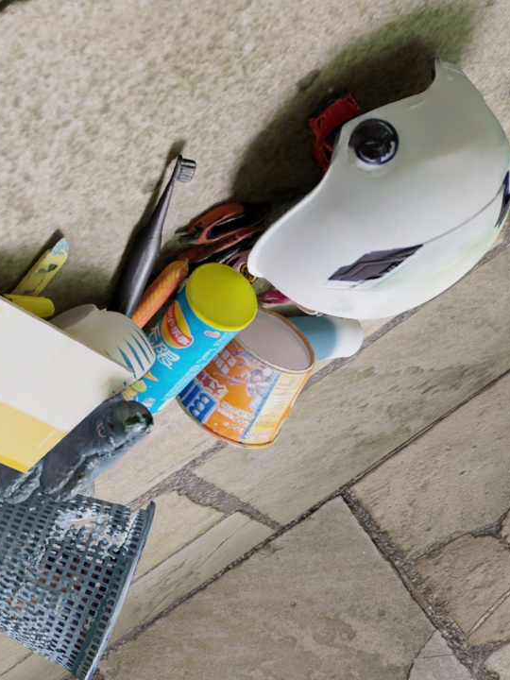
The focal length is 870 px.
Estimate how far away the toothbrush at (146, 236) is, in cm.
75.5
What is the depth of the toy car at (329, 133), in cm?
78.0
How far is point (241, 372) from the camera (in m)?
0.956
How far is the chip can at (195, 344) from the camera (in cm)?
88.1
